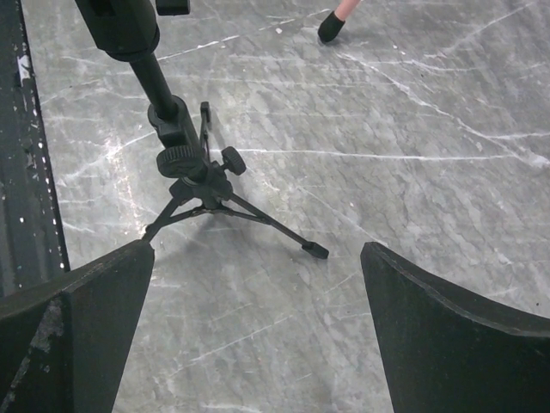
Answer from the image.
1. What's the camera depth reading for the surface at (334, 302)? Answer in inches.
12.2 in
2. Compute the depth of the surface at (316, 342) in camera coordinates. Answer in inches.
11.9 in
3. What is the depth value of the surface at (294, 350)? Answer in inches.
11.8 in
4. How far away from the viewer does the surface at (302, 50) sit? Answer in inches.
15.1 in
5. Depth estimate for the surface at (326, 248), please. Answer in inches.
12.7 in
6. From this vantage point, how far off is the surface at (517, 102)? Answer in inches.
14.4 in
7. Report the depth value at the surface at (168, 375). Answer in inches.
11.5 in
